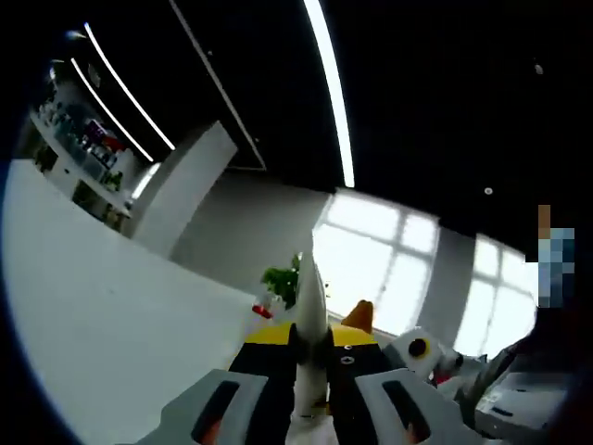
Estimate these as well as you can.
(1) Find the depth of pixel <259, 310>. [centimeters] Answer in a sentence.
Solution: In this image, the depth of pixel <259, 310> is roughly 33 cm.
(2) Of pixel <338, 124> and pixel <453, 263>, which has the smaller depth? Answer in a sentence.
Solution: Of pixel <338, 124> and pixel <453, 263>, the lower depth value goes to pixel <338, 124>.
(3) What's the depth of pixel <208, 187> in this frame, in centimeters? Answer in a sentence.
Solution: As far as I can tell, pixel <208, 187> is 274 cm from the camera.
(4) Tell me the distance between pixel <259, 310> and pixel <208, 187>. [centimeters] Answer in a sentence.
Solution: Measured in 3D, the distance from pixel <259, 310> to pixel <208, 187> is 295 cm.
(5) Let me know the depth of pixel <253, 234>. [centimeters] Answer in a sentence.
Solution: The distance from the camera to pixel <253, 234> comes out to 304 cm.
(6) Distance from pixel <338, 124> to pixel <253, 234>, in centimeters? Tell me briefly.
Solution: Between pixel <253, 234> and pixel <338, 124>, the distance is 205 cm.
